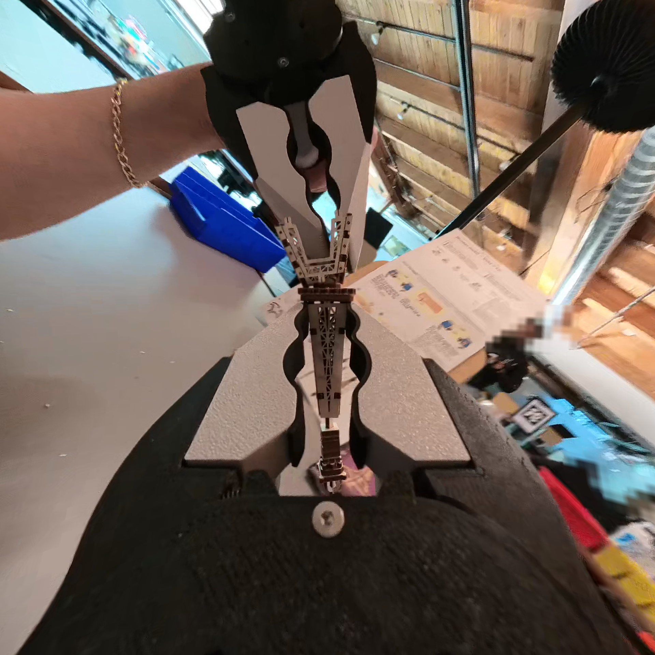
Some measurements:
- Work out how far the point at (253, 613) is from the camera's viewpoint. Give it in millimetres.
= 40
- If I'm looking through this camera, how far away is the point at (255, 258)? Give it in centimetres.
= 81.3
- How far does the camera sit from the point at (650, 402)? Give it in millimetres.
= 4815
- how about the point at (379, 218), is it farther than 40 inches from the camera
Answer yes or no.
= Yes
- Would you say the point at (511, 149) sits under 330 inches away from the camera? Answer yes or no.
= Yes
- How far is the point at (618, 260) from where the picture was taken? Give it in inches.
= 133.6
